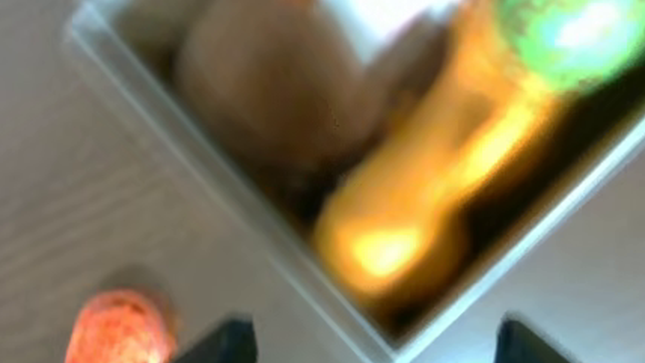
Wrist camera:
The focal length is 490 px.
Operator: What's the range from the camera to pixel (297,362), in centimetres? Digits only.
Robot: 27.3
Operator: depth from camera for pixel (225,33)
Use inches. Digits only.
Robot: 8.0
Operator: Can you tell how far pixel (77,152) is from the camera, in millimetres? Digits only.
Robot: 307
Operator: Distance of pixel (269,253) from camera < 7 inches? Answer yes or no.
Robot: No.
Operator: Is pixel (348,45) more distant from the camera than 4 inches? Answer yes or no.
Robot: Yes.
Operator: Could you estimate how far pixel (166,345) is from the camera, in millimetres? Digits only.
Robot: 282
